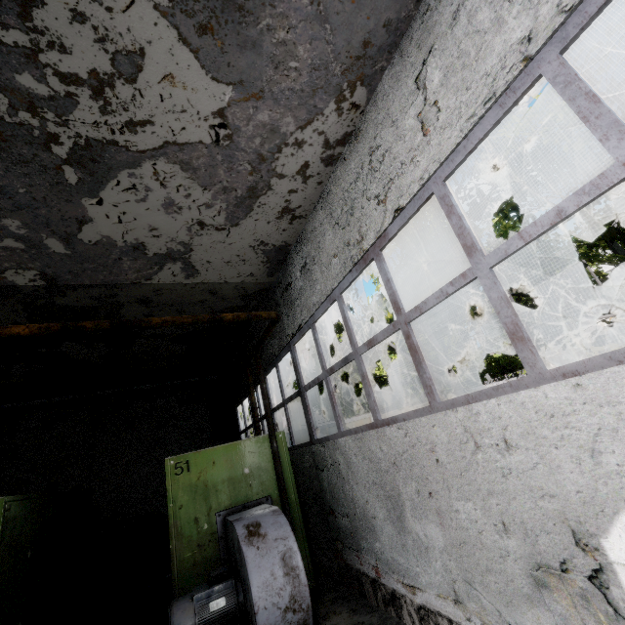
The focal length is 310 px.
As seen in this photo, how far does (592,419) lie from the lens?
240 centimetres

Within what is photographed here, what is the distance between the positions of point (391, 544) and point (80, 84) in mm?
7256

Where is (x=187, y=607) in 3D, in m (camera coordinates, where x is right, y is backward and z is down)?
(-1.48, -3.67, 3.47)

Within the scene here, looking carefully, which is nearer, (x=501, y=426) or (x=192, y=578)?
(x=501, y=426)

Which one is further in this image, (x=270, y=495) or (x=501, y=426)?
(x=270, y=495)

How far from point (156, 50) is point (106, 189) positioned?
2250mm

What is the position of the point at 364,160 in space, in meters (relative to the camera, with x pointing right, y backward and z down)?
(0.79, -4.75, -2.31)

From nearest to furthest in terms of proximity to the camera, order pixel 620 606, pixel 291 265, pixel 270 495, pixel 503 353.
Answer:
pixel 620 606, pixel 270 495, pixel 291 265, pixel 503 353

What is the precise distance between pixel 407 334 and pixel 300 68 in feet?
12.1

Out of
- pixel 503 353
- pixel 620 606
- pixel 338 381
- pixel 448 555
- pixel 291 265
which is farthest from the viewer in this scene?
pixel 503 353

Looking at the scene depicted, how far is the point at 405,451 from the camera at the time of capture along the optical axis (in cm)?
429

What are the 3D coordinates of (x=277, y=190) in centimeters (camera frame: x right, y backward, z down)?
(-63, -569, -221)

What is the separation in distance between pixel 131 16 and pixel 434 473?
6007 millimetres

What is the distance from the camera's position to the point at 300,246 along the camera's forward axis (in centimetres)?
700

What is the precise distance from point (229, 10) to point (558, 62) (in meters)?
3.16

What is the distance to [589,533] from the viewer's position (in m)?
2.46

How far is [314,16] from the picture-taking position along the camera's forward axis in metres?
3.50

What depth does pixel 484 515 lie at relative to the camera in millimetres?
3270

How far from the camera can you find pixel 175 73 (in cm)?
367

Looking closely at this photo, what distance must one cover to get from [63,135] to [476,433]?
607cm

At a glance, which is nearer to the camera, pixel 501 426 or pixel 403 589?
pixel 501 426

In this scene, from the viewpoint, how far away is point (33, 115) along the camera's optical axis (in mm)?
3701

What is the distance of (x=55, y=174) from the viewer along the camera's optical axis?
4.40 m
